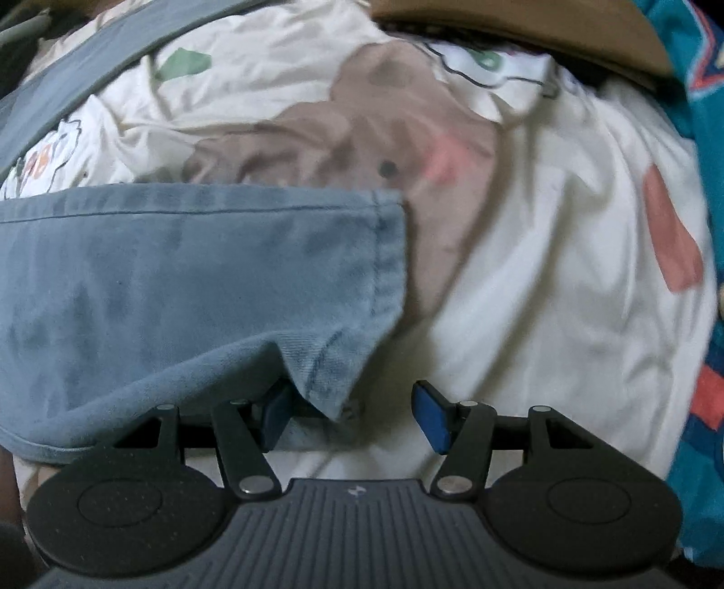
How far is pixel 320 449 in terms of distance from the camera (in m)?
0.141

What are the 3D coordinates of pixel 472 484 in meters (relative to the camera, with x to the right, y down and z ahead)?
(0.023, 0.034, 0.054)

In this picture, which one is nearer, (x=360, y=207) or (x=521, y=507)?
(x=521, y=507)

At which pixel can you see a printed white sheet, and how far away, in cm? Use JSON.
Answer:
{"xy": [566, 272], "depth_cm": 15.7}

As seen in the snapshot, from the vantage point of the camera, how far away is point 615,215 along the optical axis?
6.03 inches

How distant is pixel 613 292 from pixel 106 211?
0.332 m

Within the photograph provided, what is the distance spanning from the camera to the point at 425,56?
170mm

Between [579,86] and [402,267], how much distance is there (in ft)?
0.757

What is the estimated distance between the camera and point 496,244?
163mm

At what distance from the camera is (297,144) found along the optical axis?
183 millimetres

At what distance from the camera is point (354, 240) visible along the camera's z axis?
16.7 centimetres

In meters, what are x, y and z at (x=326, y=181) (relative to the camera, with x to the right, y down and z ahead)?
(-0.016, -0.072, 0.179)

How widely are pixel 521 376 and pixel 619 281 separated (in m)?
0.088

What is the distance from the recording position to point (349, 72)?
18.8 centimetres

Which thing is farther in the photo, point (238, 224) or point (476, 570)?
point (238, 224)

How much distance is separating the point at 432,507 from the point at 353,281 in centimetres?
12.5

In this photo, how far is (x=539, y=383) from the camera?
15.2cm
